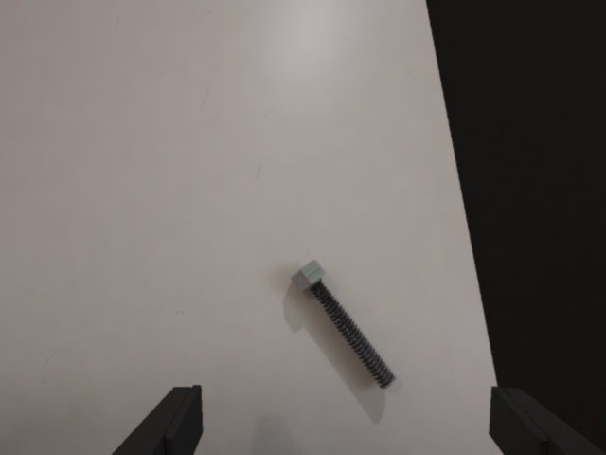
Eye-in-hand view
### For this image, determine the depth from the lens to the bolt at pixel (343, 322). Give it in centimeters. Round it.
15 centimeters

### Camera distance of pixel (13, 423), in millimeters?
121 millimeters

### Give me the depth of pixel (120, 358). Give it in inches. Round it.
5 inches

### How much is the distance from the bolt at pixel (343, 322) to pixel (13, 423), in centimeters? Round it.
12 centimeters

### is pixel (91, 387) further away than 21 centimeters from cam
nope

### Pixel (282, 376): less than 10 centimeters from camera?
nope

